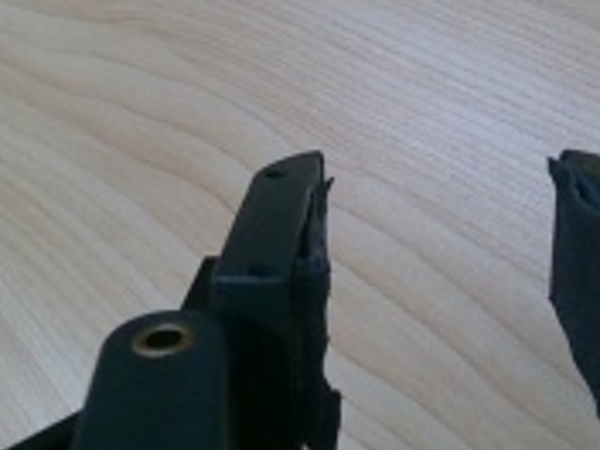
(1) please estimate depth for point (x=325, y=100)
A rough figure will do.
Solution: It's roughly 0.23m from the lens.
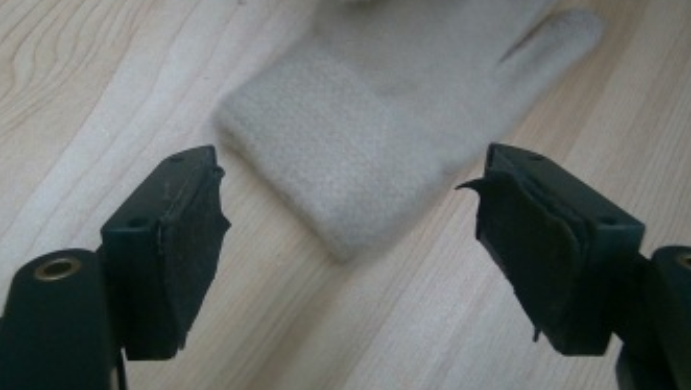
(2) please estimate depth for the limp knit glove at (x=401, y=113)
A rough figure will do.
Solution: It's roughly 0.19m from the lens.
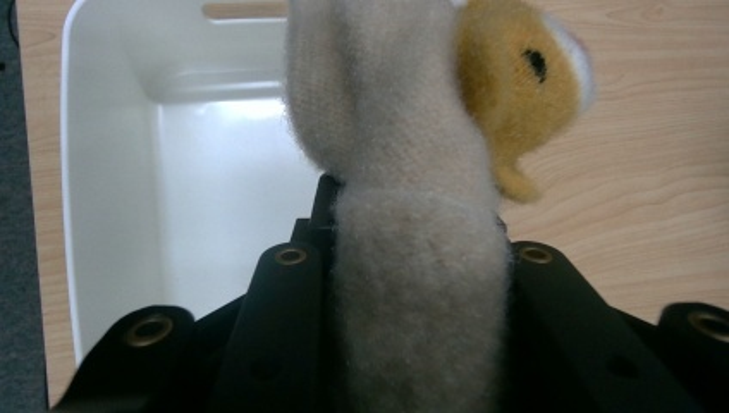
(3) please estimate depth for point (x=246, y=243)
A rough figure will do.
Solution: It's roughly 0.29m from the lens.
